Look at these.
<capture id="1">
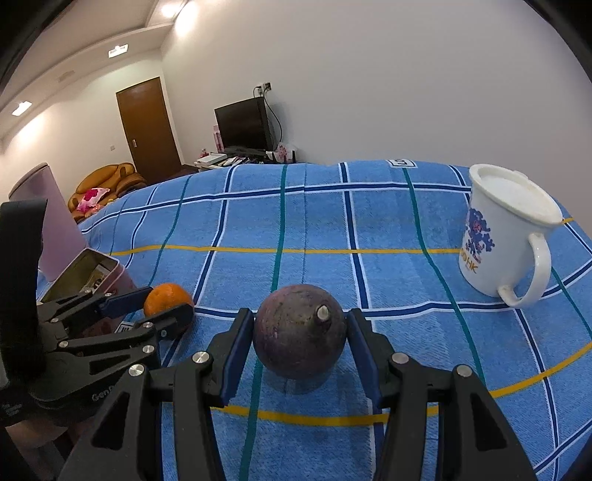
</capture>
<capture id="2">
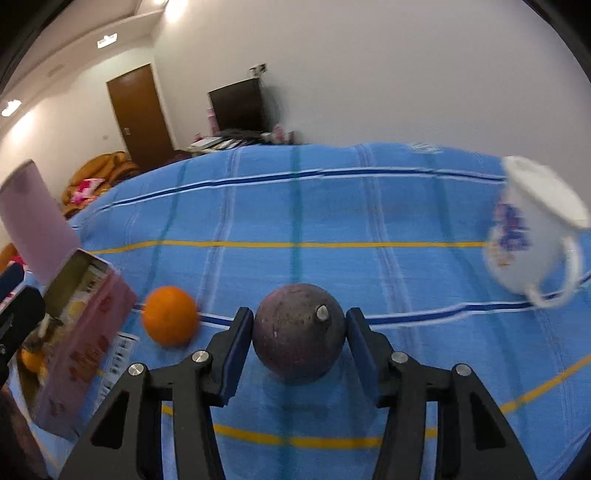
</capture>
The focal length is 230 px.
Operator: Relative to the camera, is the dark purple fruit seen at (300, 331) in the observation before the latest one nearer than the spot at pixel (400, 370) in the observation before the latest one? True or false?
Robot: false
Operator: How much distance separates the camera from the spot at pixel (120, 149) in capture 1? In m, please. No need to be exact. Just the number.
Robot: 2.74
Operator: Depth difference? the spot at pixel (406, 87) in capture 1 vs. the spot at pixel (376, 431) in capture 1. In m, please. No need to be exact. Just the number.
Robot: 0.69
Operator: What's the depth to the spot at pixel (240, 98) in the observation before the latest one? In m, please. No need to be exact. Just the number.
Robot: 1.67
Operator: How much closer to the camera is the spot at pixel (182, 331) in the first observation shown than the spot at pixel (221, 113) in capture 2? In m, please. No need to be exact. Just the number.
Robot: 1.52
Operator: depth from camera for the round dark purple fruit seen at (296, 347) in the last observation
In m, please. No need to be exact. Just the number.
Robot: 0.09
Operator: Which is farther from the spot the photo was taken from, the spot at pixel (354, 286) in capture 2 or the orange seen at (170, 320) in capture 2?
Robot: spot at pixel (354, 286) in capture 2
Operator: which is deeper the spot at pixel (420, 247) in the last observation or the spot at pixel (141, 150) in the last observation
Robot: spot at pixel (141, 150) in the last observation
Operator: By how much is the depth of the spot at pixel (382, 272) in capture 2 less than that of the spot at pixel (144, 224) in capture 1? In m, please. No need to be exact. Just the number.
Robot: 0.12
